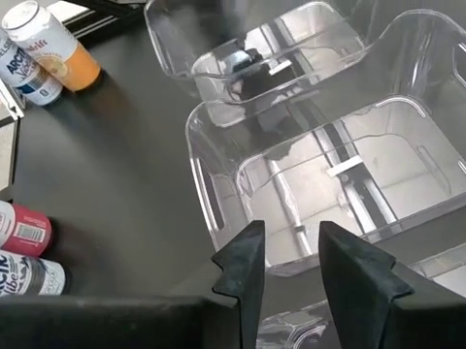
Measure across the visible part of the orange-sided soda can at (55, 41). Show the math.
True size ≈ 6.1 cm
Edge pixels: (37, 60), (67, 30)
Size in pixels = sqrt((67 - 37)^2 + (60 - 30)^2) = 42 px
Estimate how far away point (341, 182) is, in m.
0.35
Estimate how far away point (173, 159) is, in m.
0.42
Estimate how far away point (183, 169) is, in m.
0.41
